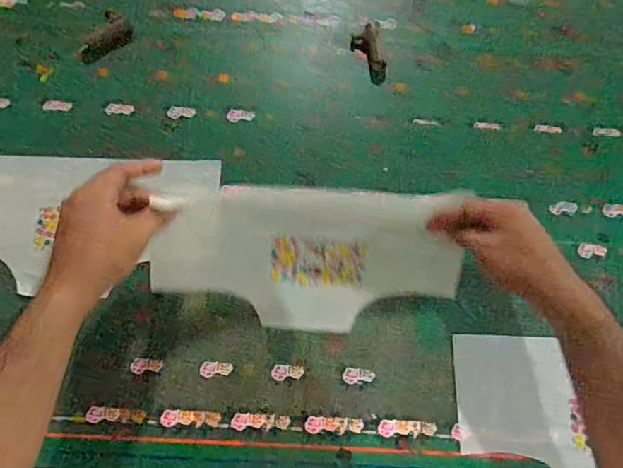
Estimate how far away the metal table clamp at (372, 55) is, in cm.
60.4
